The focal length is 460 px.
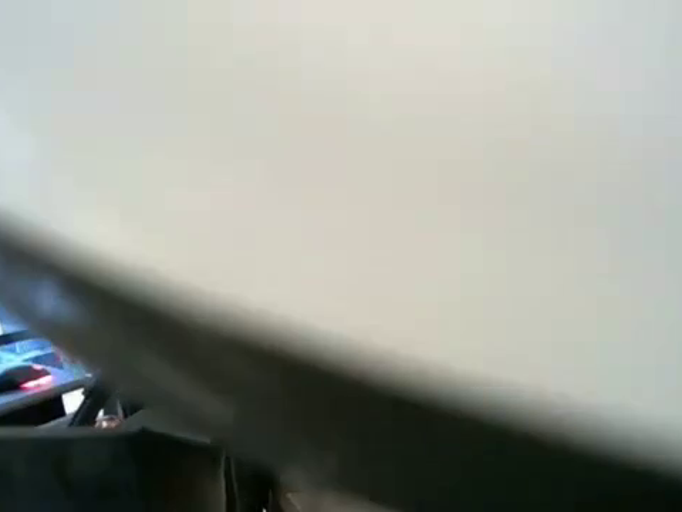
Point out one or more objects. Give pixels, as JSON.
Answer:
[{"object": "lightbulb", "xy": [415, 171]}]

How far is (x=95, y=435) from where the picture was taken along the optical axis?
35mm

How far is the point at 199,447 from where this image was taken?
0.047 m

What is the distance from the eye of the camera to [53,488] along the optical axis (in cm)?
3.5

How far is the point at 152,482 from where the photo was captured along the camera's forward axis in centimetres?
3.6
